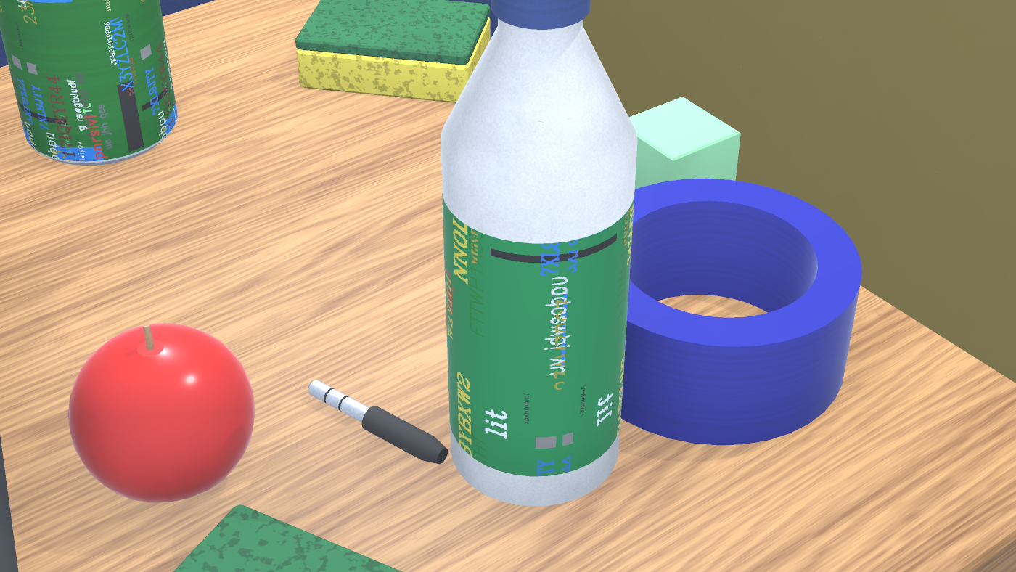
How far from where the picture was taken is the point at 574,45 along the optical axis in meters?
0.44

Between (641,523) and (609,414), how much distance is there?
4.0 centimetres

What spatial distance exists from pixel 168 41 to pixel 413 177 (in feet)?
0.64

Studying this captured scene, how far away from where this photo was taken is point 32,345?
0.60m

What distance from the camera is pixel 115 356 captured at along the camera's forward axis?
0.51 metres

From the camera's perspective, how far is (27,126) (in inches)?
27.84

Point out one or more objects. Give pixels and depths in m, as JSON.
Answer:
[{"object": "sponge", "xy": [392, 47], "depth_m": 0.743}]

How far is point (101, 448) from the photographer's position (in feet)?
1.64

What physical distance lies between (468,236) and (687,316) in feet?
0.36

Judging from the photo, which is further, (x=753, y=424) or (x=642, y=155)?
(x=642, y=155)

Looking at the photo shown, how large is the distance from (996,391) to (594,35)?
0.53 metres

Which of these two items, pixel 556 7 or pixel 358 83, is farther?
pixel 358 83

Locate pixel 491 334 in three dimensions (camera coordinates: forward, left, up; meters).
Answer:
(0.487, 0.005, -0.016)

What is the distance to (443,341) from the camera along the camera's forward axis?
1.981 feet

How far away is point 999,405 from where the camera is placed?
57.3 cm

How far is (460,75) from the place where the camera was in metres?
0.74

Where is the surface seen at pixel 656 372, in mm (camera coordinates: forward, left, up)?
(542, -54, -32)

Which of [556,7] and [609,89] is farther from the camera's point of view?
[609,89]
